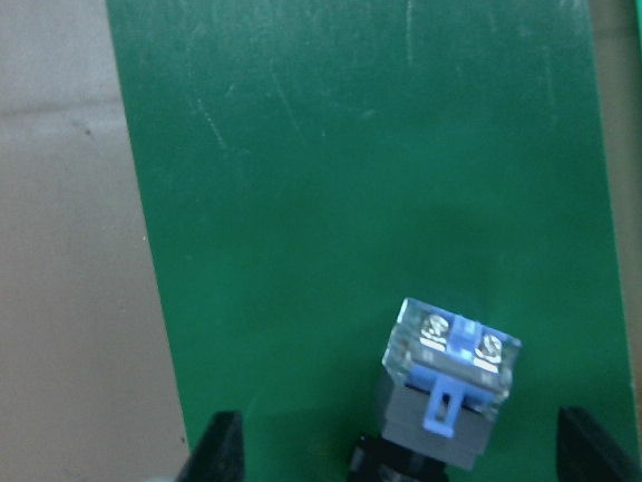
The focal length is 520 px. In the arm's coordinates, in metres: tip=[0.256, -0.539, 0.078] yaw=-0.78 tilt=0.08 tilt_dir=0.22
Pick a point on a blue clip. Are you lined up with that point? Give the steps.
Blue clip: at (448, 386)
Spot straight below the gripper: (398, 424)
Error right in the image ≈ 0.012 m
Error up in the image ≈ 0.016 m
Image right, in the arm's axes = (cos(yaw), sin(yaw)) = (cos(-0.78), sin(-0.78)) = (0.711, -0.703)
Image up, in the arm's axes = (-sin(yaw), cos(yaw)) = (0.703, 0.711)
Move = error right · image right + error up · image up = 0.012 · (0.711, -0.703) + 0.016 · (0.703, 0.711) = (0.020, 0.003) m
Target = tip + move = (0.256, -0.539) + (0.020, 0.003) = (0.276, -0.536) m
Distance to move = √(0.020² + 0.003²) = 0.02022 m
Lined up (within 0.02 m)? 0.02022 ≥ 0.02, so no
